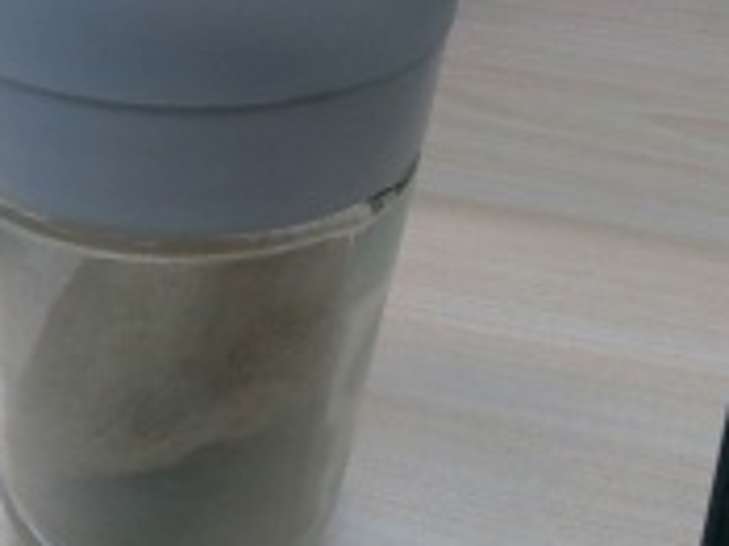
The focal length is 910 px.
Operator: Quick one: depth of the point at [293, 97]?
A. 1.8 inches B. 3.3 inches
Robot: B. 3.3 inches
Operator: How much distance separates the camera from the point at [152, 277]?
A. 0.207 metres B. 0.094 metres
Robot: B. 0.094 metres
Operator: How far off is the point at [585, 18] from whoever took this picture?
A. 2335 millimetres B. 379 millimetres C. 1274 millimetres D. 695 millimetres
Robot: B. 379 millimetres
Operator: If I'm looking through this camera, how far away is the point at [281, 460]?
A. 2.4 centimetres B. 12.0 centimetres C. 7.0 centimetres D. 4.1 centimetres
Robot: B. 12.0 centimetres
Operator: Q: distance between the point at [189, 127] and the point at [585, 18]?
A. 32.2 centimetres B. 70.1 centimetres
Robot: A. 32.2 centimetres
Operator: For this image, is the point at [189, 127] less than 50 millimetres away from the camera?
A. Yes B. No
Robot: B. No
